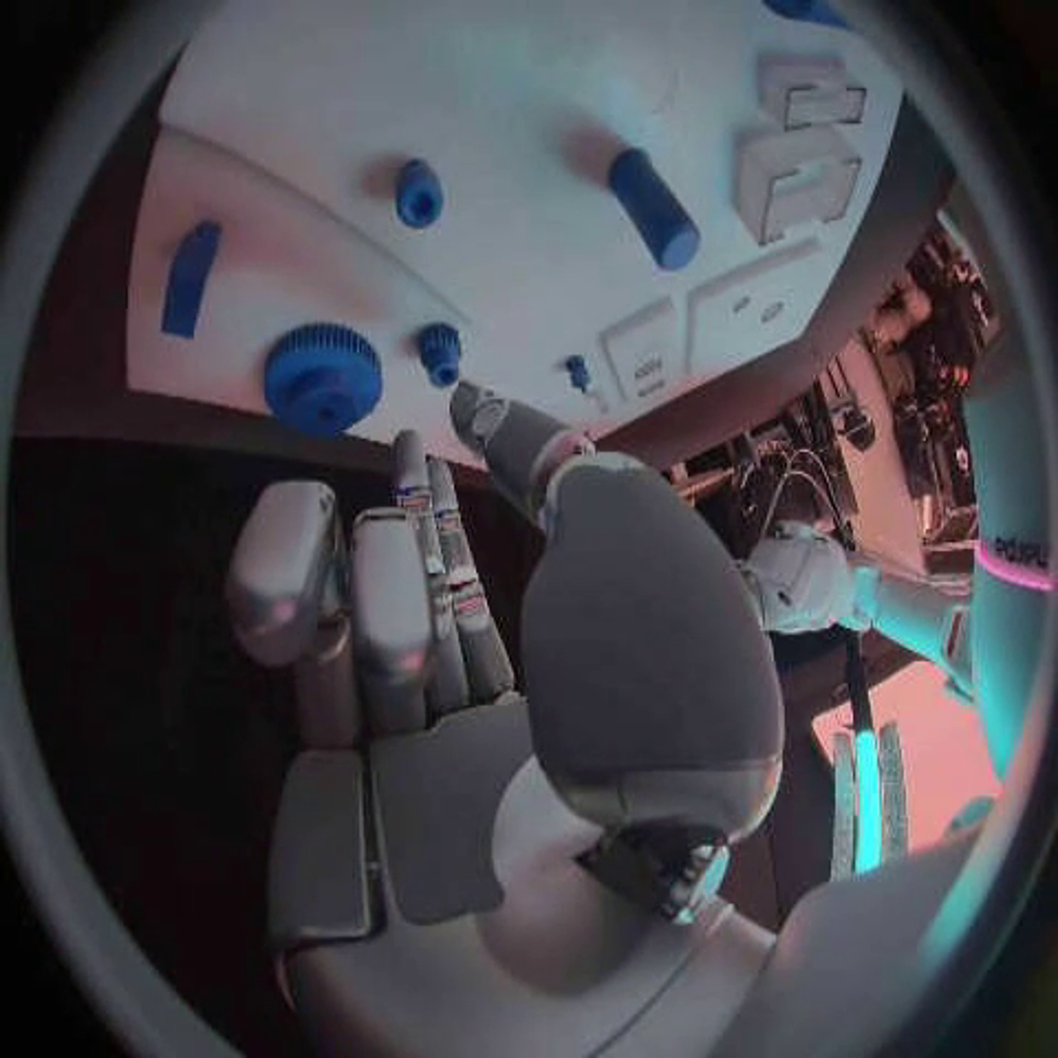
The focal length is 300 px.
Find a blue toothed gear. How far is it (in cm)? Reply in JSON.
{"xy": [320, 380], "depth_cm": 11.3}
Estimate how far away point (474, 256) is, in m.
0.105
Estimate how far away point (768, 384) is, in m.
0.341
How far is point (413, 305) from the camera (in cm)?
11.9
